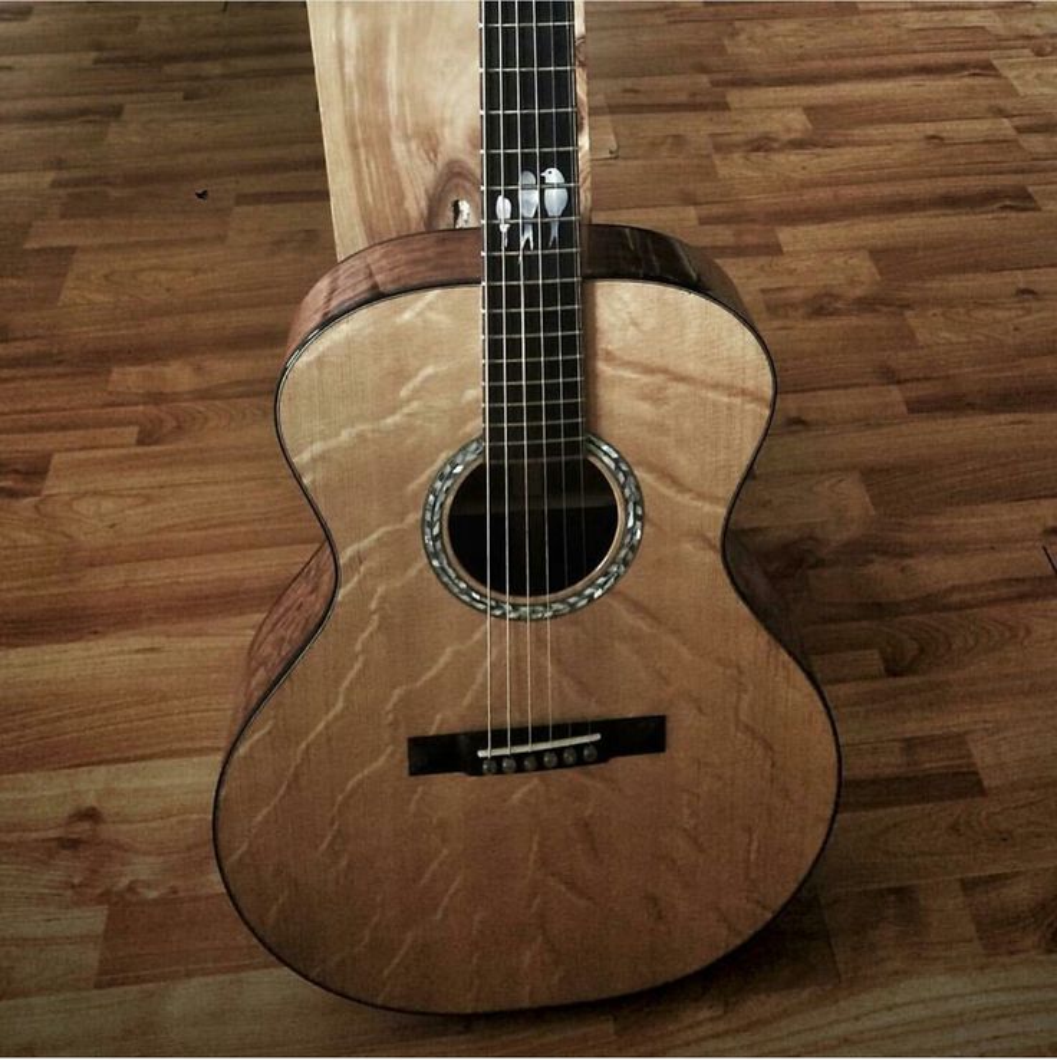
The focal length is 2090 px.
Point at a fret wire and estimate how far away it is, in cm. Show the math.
Position in the image: (533, 109)
Endpoints: (481, 111), (575, 109)
Size in the image = sqrt((575 - 481)^2 + (111 - 109)^2) = 94 px
Actual size ≈ 5.2 cm
Distance = focal length * actual size / size in the image = 2090 * 5.2 / 94 = 115.6 cm
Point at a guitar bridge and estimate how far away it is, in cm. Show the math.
Position in the image: (534, 746)
Endpoints: (408, 760), (664, 734)
Size in the image = sqrt((664 - 408)^2 + (760 - 734)^2) = 257 px
Actual size ≈ 16.2 cm
Distance = focal length * actual size / size in the image = 2090 * 16.2 / 257 = 131.7 cm
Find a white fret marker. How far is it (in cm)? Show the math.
Position in the image: (555, 200)
Endpoints: (552, 246), (555, 170)
Size in the image = sqrt((555 - 552)^2 + (246 - 170)^2) = 76 px
Actual size ≈ 4.3 cm
Distance = focal length * actual size / size in the image = 2090 * 4.3 / 76 = 118.2 cm
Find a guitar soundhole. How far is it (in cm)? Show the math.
Position in the image: (533, 526)
Endpoints: (448, 539), (619, 514)
Size in the image = sqrt((619 - 448)^2 + (539 - 514)^2) = 173 px
Actual size ≈ 10.4 cm
Distance = focal length * actual size / size in the image = 2090 * 10.4 / 173 = 125.6 cm
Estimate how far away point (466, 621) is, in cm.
127.6
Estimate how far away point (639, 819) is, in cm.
134.8
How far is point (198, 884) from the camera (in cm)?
150.9
